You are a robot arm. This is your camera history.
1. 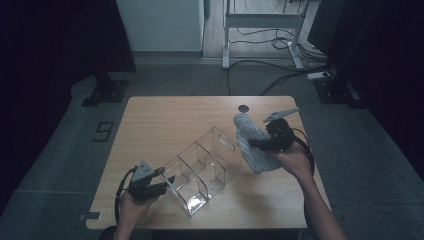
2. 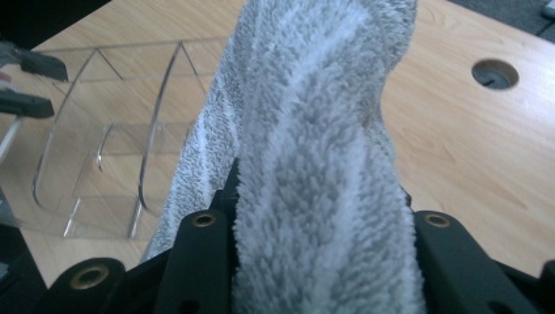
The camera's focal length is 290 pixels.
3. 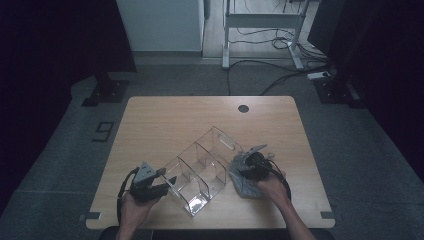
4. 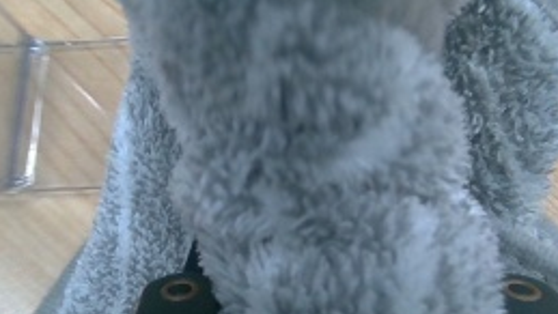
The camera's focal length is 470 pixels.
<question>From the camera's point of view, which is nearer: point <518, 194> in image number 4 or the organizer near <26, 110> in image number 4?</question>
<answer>point <518, 194> in image number 4</answer>
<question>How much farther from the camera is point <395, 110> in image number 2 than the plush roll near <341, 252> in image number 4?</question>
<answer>271 millimetres</answer>
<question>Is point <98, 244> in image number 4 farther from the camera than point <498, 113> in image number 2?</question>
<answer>no</answer>
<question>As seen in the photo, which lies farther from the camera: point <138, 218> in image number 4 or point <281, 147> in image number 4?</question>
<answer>point <138, 218> in image number 4</answer>
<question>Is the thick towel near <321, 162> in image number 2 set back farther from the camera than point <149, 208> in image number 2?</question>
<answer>no</answer>
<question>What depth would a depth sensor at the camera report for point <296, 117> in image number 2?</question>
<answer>around 70 millimetres</answer>
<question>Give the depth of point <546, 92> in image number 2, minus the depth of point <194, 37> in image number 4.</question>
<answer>252 millimetres</answer>
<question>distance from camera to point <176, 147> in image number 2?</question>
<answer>around 341 millimetres</answer>
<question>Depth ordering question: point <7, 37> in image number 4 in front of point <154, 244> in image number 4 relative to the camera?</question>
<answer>no</answer>
